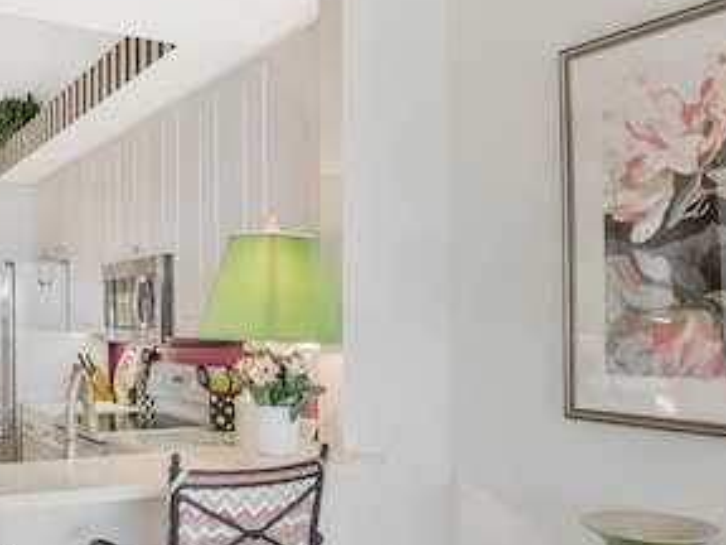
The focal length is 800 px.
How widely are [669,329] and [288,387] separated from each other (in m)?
0.98

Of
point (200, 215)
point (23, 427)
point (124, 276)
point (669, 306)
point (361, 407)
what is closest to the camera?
point (669, 306)

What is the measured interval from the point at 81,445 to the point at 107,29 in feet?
5.99

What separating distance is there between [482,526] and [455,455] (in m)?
0.23

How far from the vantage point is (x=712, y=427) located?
6.24ft

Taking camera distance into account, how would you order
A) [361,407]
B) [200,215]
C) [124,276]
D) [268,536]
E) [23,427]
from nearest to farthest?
1. [268,536]
2. [361,407]
3. [200,215]
4. [124,276]
5. [23,427]

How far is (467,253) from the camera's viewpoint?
2550 mm

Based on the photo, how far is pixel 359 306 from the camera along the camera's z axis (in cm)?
239

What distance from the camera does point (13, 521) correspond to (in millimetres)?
1729

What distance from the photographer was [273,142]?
2.91 metres

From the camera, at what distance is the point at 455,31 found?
2653 millimetres

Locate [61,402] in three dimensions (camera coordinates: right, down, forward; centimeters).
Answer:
(-197, 85, 493)

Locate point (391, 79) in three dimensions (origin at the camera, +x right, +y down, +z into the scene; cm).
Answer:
(7, -58, 253)

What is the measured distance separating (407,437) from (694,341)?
2.87 ft

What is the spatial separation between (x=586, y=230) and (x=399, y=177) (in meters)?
0.59

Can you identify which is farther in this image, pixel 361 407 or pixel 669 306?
pixel 361 407

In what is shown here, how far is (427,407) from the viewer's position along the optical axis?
8.28ft

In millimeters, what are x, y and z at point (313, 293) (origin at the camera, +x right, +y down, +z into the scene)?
(-144, 62, 2218)

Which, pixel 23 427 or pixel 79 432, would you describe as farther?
pixel 23 427

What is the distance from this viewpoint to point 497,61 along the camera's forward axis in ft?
8.22

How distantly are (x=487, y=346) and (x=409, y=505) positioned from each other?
0.54 m

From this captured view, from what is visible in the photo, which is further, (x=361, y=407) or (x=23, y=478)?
(x=361, y=407)

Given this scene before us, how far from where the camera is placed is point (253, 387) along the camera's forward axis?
89.4 inches
